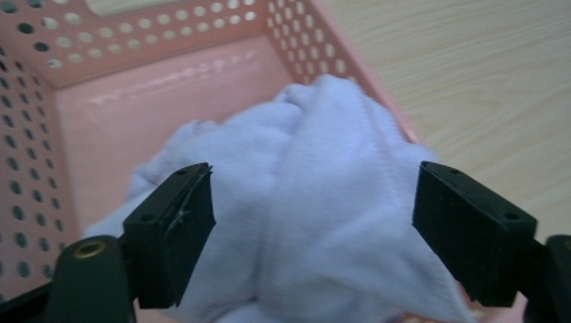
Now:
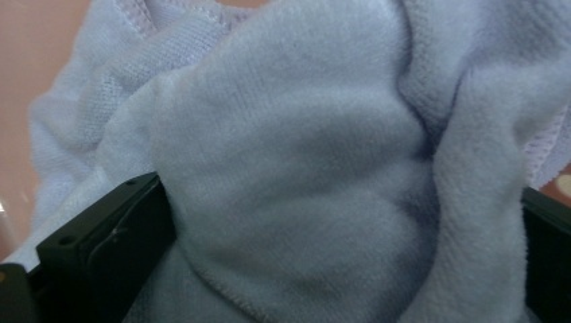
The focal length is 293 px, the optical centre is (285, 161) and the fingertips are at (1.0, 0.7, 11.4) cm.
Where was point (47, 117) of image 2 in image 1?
[110, 171]
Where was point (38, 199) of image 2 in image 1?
[98, 212]
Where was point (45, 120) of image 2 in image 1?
[110, 172]
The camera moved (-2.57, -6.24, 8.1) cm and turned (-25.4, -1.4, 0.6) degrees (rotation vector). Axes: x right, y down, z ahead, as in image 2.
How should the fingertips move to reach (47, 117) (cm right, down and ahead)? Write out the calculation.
In image 1: (110, 171)
Lens distortion: small
Corrected for the turn = (110, 171) rotated by (25.4, 1.4, -0.6) degrees = (104, 37)
Disparity in y = 37 − 117 = -80 px
Pixels from centre = 37 − 161 = -124 px
Depth = (focal length × move down − pixels from centre × move ahead) / disparity = (293 × (-6.24) − (-124) × 8.1) / (-80) = (-1828.32 − (-1004.4)) / (-80) = -823.92 / (-80) = 10.3 cm
Right of the camera = (x − centre x) × depth / focal length = (47 − 285) × 10.3 / 293 = -8.4 cm
Down from the camera = (y − centre y) × depth / focal length = (117 − 161) × 10.3 / 293 = -1.5 cm
Offset = (right, down, depth) − fingertips = (-8.4, -1.5, 10.3) − (1.0, 0.7, 11.4) = (-9.4, -2.2, -1.1) cm
If I closed now, would that point be between the fingertips? no
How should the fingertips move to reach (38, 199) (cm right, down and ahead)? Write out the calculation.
In image 1: (98, 212)
Lens distortion: small
Corrected for the turn = (98, 212) rotated by (25.4, 1.4, -0.6) degrees = (104, 82)
Disparity in y = 82 − 199 = -117 px
Pixels from centre = 82 − 161 = -79 px
Depth = (focal length × move down − pixels from centre × move ahead) / disparity = (293 × (-6.24) − (-79) × 8.1) / (-117) = (-1828.32 − (-639.9)) / (-117) = -1188.42 / (-117) = 10.2 cm
Right of the camera = (x − centre x) × depth / focal length = (38 − 285) × 10.2 / 293 = -8.6 cm
Down from the camera = (y − centre y) × depth / focal length = (199 − 161) × 10.2 / 293 = 1.3 cm
Offset = (right, down, depth) − fingertips = (-8.6, 1.3, 10.2) − (1.0, 0.7, 11.4) = (-9.6, 0.6, -1.2) cm
If I closed now, would that point be between the fingertips? no
